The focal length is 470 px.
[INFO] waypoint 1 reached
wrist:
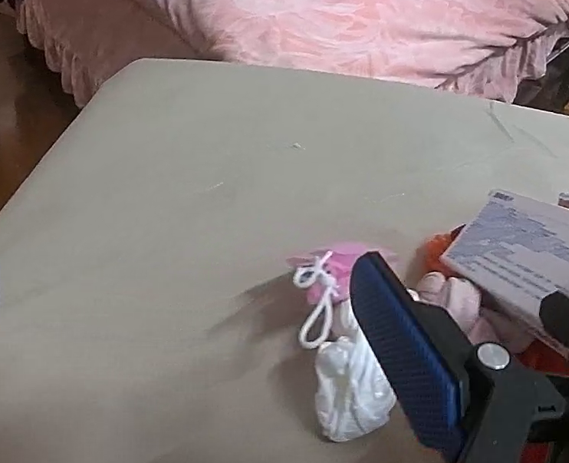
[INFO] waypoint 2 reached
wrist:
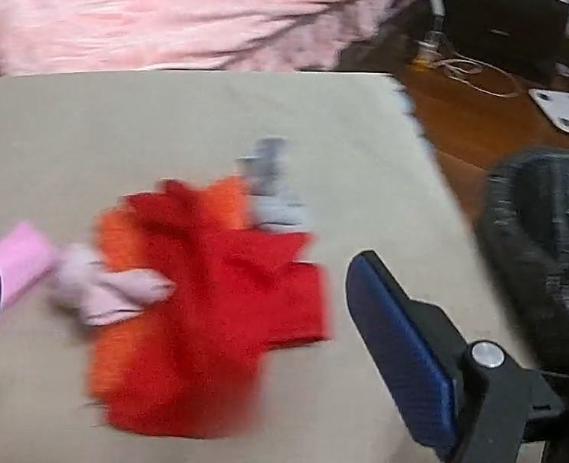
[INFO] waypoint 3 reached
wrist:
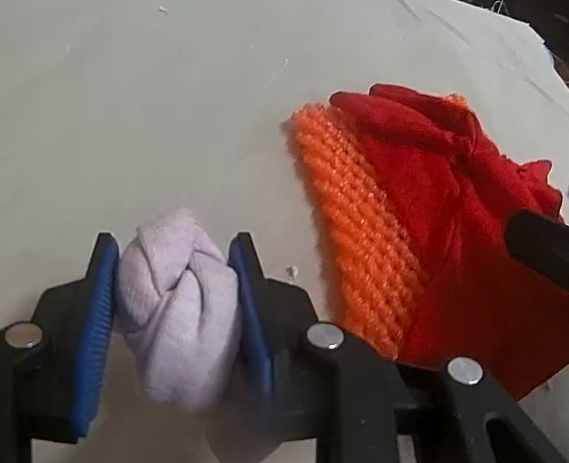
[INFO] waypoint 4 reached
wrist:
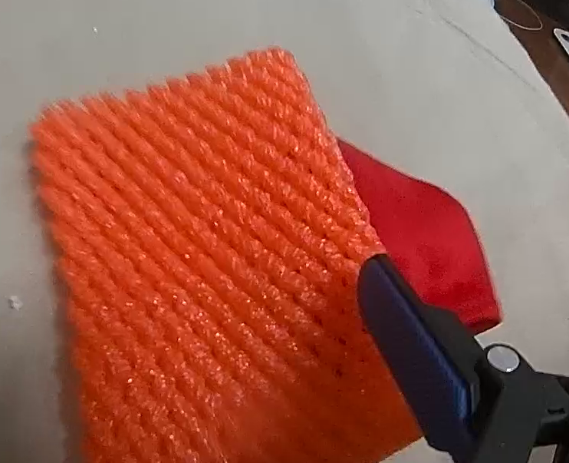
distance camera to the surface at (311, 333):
12.8 centimetres
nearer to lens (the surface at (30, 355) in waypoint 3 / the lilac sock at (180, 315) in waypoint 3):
The surface at (30, 355) in waypoint 3
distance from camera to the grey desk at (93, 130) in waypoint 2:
39.7 centimetres
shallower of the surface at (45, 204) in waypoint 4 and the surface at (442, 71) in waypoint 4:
The surface at (45, 204) in waypoint 4
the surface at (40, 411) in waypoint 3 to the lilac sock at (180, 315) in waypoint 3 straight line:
3.5 centimetres
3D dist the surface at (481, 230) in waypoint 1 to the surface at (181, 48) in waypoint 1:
59.1 centimetres
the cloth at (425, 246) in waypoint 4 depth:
15.3 centimetres
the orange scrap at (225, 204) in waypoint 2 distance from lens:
28.9 centimetres
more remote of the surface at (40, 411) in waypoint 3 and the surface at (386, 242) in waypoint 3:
The surface at (386, 242) in waypoint 3
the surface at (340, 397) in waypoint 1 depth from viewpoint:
20.3 centimetres
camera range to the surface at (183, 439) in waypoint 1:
20.9 centimetres
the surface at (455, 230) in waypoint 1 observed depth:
30.4 centimetres
